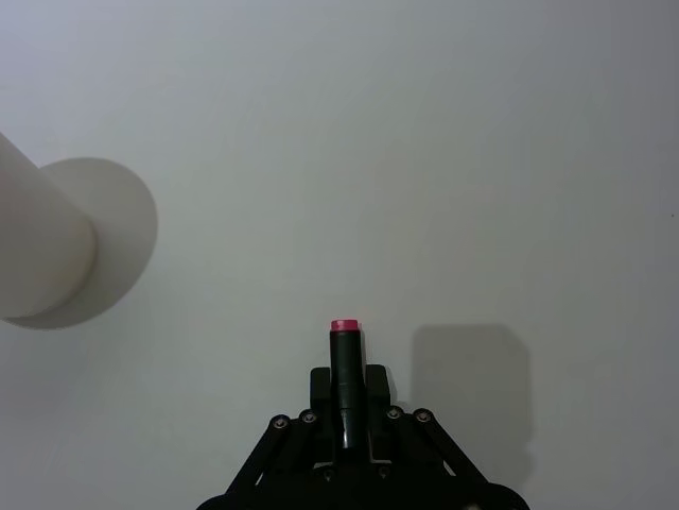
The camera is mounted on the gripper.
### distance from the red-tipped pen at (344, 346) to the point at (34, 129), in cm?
22.6 cm.

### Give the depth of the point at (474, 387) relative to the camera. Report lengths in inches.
7.5 in.

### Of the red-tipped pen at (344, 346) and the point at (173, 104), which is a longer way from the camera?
The point at (173, 104).

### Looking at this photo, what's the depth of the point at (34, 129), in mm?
242 mm.

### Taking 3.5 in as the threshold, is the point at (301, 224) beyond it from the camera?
Yes.

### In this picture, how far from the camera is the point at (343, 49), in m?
0.254 m.

